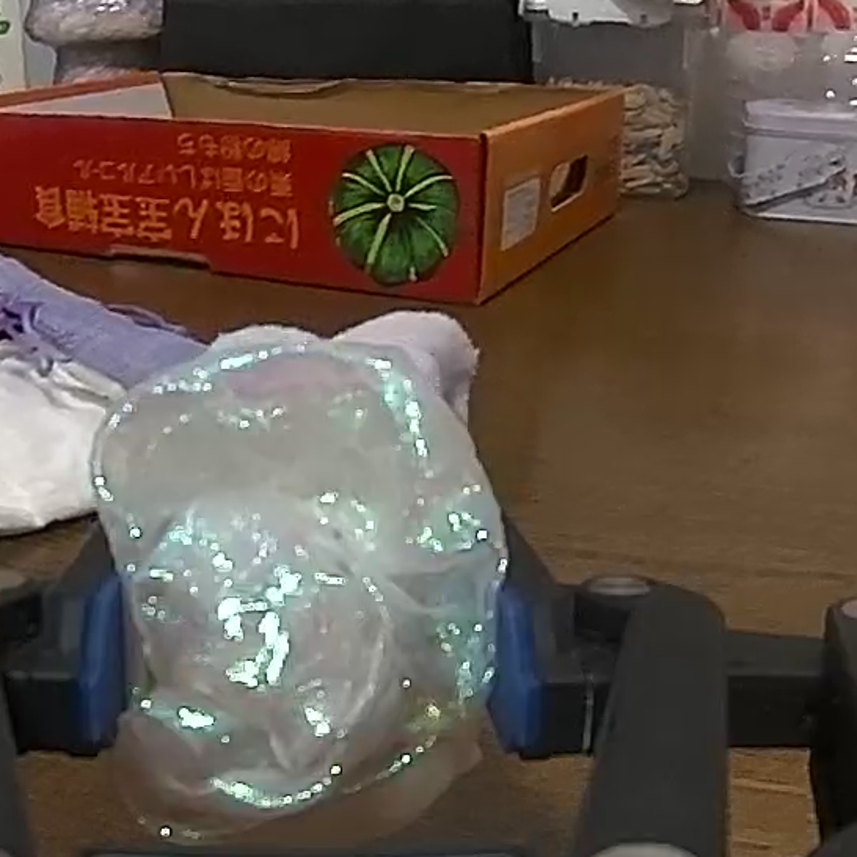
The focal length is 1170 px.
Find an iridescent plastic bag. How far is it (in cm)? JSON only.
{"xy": [300, 517], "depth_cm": 11.6}
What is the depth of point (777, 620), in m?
0.232
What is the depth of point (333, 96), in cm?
73.9
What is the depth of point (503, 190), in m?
0.480
